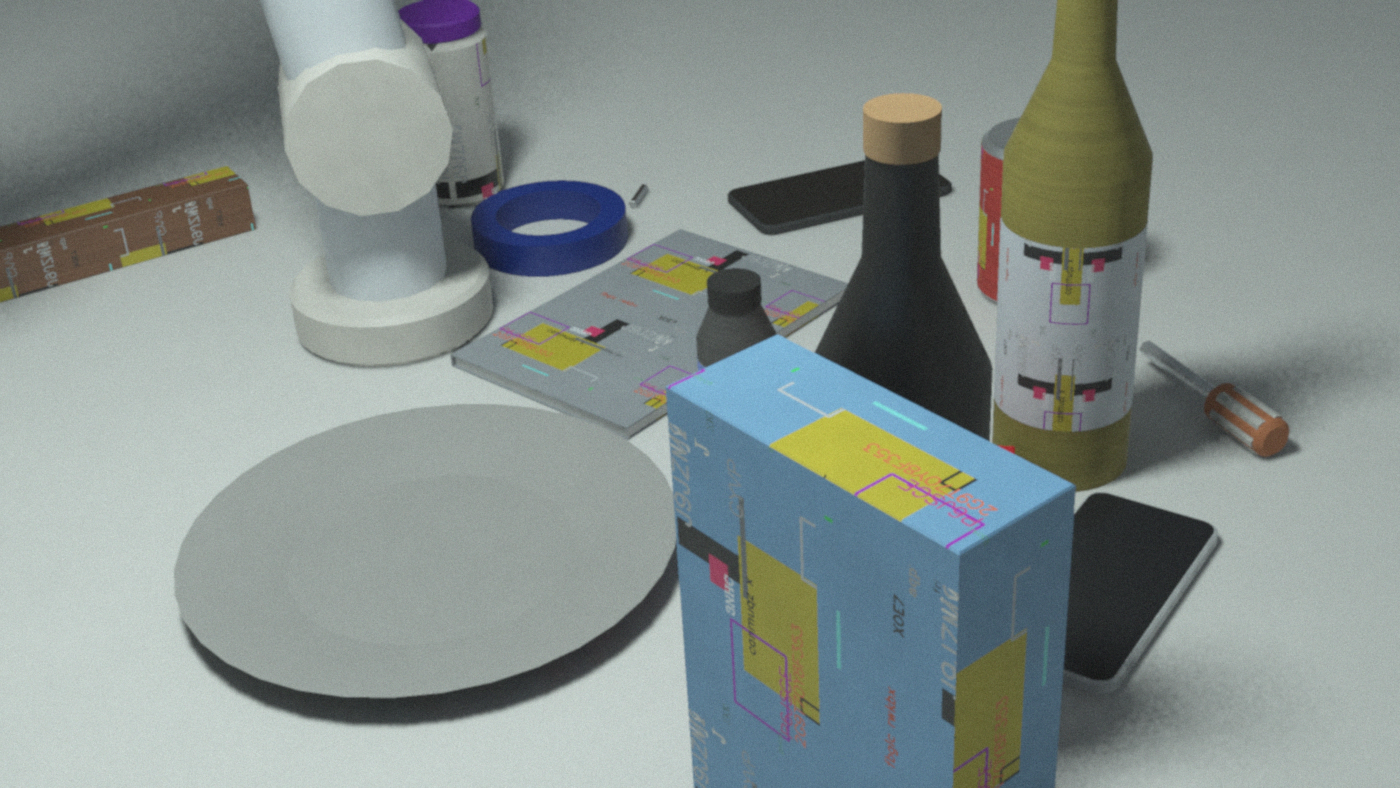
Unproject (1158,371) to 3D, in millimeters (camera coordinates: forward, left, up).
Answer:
(1085, -281, 14)

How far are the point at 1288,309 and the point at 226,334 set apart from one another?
2.298ft

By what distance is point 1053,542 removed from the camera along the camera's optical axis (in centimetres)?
61.3

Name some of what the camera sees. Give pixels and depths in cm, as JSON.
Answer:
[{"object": "jar", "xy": [461, 96], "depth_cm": 129.8}]

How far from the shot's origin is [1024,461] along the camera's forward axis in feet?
2.042

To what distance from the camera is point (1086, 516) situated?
94.3cm

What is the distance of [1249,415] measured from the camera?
99.3 cm

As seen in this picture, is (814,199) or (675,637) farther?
(814,199)

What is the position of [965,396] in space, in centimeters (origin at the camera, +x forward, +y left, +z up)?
(70.9, -10.6, -0.1)

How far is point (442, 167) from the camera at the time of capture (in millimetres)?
1090

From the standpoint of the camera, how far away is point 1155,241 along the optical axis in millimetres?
1238

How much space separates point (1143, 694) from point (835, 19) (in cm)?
98.0

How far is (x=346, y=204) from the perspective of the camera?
3.566 ft

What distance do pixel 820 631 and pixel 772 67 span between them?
0.988 m

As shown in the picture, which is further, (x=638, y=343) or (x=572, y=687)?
(x=638, y=343)

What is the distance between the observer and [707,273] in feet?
3.971

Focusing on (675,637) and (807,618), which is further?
(675,637)

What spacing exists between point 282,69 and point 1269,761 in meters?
0.716
